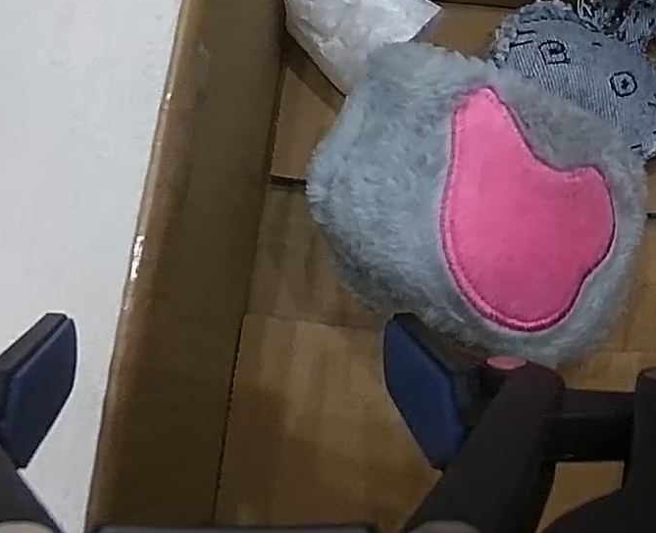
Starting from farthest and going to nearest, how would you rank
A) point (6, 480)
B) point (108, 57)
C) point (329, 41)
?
point (108, 57), point (329, 41), point (6, 480)

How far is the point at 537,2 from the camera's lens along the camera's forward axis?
0.736ft

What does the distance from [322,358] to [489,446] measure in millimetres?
140

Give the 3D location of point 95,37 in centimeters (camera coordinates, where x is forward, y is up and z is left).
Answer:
(26.5, 8.9, 9.1)

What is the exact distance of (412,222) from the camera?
0.518 ft

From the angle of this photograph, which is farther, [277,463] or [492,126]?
[277,463]

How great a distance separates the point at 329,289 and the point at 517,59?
93 millimetres

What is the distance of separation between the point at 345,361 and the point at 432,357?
10.4 centimetres

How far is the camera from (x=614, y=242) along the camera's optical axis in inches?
6.62

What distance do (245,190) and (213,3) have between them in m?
0.06

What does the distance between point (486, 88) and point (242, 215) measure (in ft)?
0.27

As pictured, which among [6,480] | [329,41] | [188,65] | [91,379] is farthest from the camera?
[91,379]

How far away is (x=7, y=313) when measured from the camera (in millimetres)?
247

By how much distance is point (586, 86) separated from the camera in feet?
0.69

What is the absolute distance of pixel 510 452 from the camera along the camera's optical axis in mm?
82

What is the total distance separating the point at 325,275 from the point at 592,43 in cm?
11.3

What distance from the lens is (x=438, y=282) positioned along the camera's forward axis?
0.16 meters

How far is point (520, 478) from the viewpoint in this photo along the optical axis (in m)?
0.08

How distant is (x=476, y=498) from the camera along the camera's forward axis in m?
0.07

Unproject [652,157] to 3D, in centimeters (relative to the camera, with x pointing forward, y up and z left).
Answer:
(21.3, 3.1, -10.3)

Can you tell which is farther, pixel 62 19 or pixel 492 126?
pixel 62 19

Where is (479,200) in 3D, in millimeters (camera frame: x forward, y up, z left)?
(156, 14, -33)

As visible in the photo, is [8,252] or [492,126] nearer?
[492,126]
